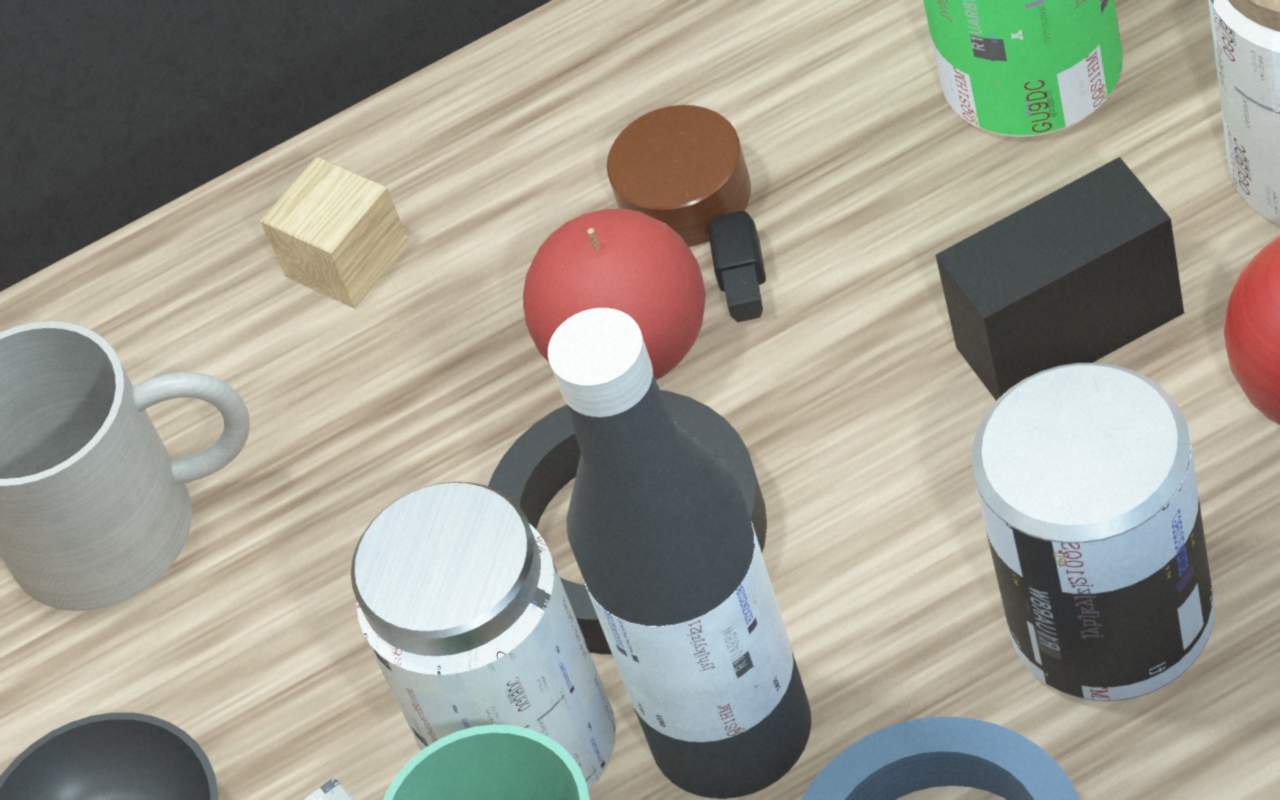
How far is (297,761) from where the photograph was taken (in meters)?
1.354

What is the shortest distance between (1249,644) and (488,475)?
304 millimetres

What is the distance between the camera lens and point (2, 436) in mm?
1424

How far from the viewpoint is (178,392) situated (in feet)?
4.519

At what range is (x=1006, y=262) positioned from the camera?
4.431 ft

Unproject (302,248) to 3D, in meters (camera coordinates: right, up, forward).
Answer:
(-0.135, 0.061, 1.463)

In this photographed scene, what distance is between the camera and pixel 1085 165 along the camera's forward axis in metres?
1.445

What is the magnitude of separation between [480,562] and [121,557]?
22.0cm

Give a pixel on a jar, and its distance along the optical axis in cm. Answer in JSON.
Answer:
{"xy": [477, 623], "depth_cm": 121.8}

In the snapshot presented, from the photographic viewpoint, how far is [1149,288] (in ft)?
4.498

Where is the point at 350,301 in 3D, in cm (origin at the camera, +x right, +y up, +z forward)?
(-11.7, 4.0, 147.5)

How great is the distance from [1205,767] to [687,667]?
0.189 meters

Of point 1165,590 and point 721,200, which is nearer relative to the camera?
point 1165,590

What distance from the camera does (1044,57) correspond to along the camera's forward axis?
4.653ft

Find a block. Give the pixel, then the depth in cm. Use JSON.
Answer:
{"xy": [1062, 279], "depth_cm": 134.3}

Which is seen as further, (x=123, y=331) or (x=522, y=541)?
(x=123, y=331)

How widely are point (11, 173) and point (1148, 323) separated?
0.656 metres

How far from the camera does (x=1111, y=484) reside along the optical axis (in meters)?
1.219
